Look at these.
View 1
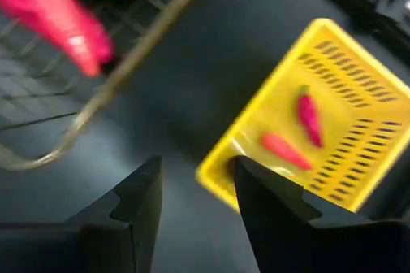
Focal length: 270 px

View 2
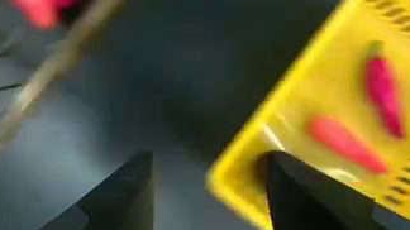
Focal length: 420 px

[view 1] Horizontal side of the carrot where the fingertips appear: left
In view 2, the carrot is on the right.
